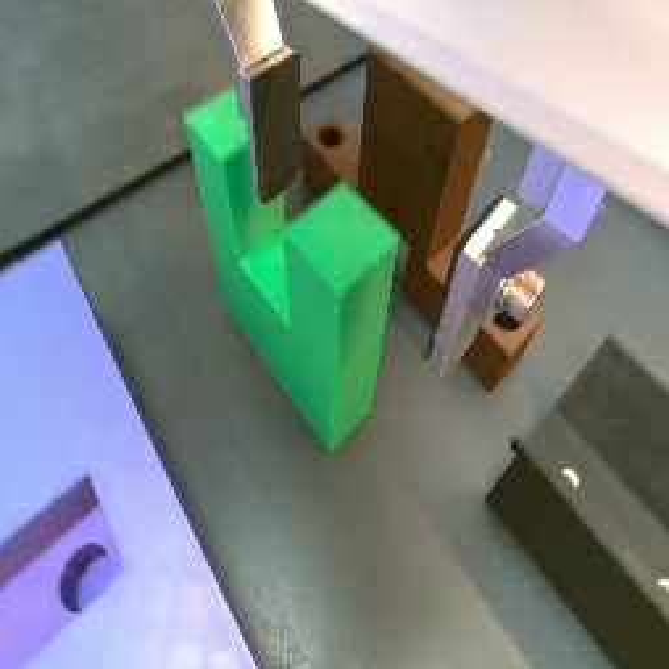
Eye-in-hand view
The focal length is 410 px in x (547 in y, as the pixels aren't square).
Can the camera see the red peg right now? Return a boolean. false
